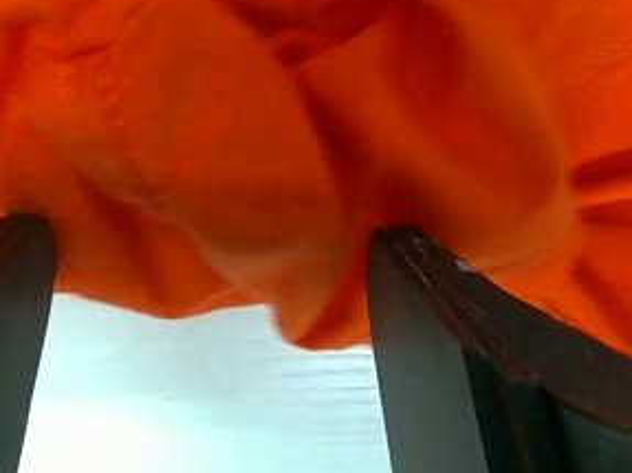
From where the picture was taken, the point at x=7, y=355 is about 124 mm away.
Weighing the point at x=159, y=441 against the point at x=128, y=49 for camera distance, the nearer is the point at x=128, y=49.
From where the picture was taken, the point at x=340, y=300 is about 153 mm away.
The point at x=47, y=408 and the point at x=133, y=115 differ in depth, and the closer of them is the point at x=133, y=115.
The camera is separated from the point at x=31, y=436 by 233 mm.
